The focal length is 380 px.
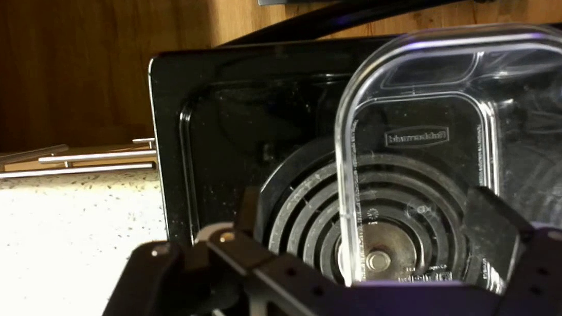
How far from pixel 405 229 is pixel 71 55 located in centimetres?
119.8

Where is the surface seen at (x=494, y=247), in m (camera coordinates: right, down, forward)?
(0.079, 0.033, 0.135)

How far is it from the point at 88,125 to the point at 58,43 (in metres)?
0.251

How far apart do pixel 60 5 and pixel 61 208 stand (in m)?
1.049

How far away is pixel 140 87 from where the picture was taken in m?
1.154

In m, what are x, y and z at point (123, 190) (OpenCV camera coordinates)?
(-0.131, 0.027, 0.319)

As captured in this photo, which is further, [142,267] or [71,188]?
[71,188]

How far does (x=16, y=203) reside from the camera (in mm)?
327

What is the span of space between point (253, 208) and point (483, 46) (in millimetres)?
131

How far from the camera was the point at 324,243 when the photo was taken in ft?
0.841

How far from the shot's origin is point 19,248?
0.333m

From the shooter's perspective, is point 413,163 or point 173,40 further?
point 173,40

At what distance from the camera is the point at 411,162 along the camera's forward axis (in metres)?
0.248

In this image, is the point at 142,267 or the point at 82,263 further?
the point at 82,263

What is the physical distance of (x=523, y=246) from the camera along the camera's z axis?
119mm

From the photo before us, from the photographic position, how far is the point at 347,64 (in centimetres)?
24.6

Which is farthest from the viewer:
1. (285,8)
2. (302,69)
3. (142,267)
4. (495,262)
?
(285,8)

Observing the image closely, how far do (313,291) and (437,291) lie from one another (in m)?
0.033

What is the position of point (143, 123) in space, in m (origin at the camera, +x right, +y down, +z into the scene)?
(-0.418, -0.105, 1.166)

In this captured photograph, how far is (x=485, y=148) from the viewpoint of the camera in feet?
0.800

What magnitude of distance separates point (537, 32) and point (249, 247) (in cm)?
16.5

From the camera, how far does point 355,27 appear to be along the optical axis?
0.322m

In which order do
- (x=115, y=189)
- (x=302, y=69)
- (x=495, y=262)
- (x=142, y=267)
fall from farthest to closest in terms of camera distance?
(x=115, y=189) → (x=302, y=69) → (x=495, y=262) → (x=142, y=267)
